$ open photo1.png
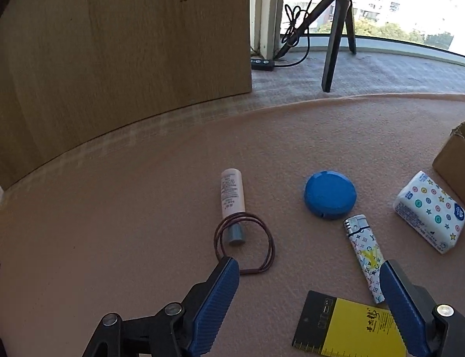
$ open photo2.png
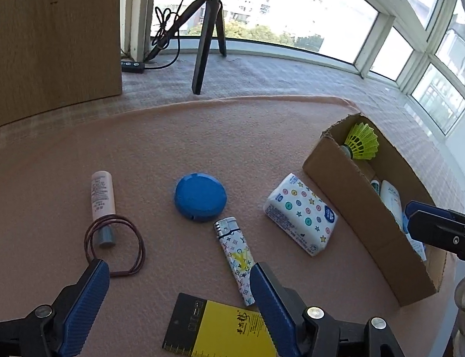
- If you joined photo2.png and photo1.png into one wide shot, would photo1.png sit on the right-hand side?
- No.
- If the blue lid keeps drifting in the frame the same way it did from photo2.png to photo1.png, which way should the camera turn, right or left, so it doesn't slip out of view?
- Right.
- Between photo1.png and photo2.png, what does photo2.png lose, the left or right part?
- Left.
